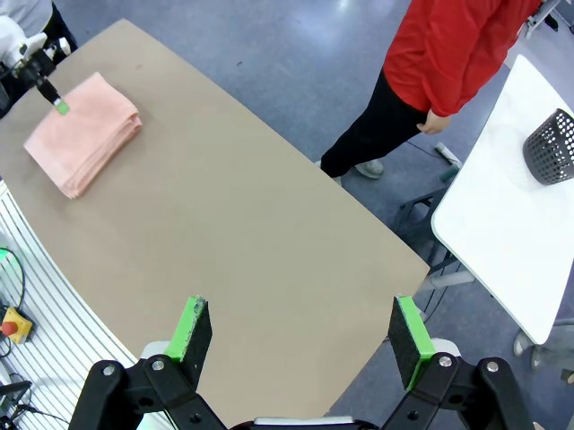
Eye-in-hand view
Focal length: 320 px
Which one is less deep in the scene, the spot at (x=494, y=282) or the spot at (x=350, y=69)?
Answer: The spot at (x=494, y=282).
Work out how far the spot at (x=491, y=322) is from the camera's viewpoint.
Answer: 68.0 inches.
The spot at (x=504, y=287) and the spot at (x=426, y=301): distance?
Answer: 38.2 inches.
What's the z-distance of the spot at (x=395, y=255) from the camera?
Answer: 29.3 inches.
Is the spot at (x=504, y=287) located more distant from the camera compared to the spot at (x=426, y=301)? Write 1 for yes and 0 for no.
Answer: 0
Find the distance between the spot at (x=543, y=133) and the camera.
Answer: 31.5 inches.
If I drew a straight line from the spot at (x=543, y=133) to the spot at (x=494, y=282), how long would it be?
Answer: 20.8 inches.
